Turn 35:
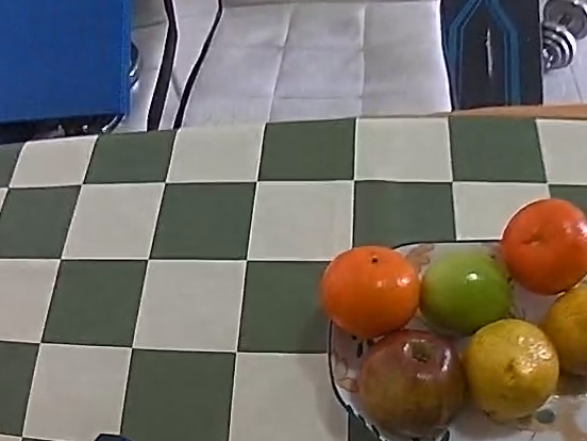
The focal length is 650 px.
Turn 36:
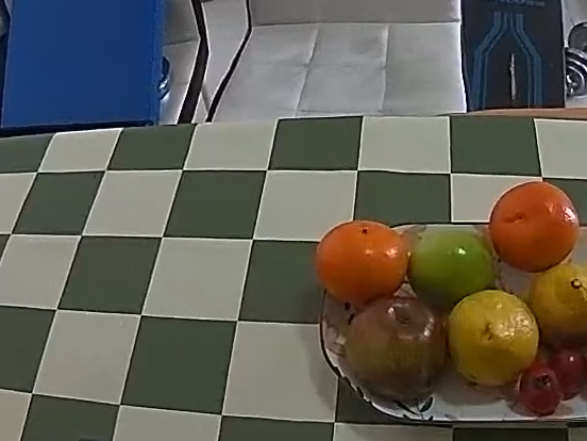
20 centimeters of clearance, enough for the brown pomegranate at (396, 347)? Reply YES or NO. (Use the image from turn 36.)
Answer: YES.
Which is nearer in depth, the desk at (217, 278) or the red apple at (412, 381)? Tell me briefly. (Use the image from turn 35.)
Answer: Pretty sure it's the red apple.
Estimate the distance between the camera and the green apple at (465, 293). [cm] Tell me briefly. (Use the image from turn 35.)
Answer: About 41.4 centimeters.
